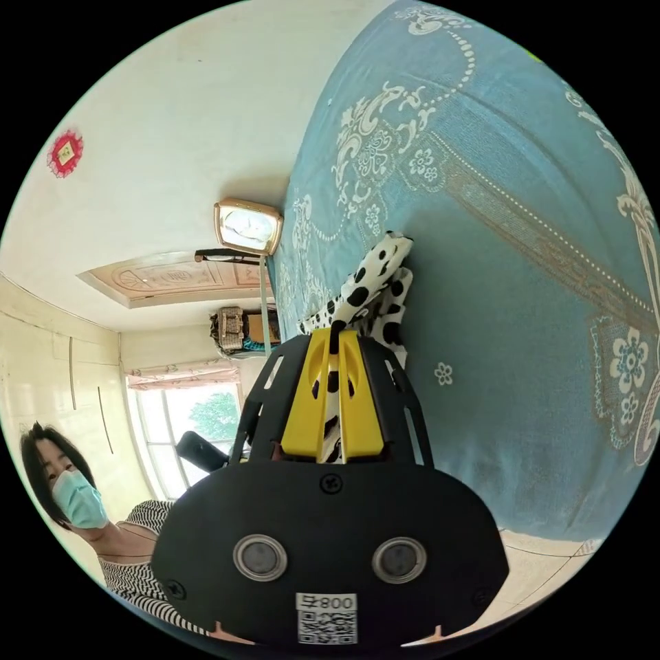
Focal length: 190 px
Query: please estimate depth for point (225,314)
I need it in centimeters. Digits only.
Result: 246.8
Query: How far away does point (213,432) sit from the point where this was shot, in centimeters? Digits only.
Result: 305.9
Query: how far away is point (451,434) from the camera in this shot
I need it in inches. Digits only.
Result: 7.1
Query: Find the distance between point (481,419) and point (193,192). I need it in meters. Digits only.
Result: 1.314
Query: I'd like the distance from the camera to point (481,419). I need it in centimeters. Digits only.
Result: 14.6
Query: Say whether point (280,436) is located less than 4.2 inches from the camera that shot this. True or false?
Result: True
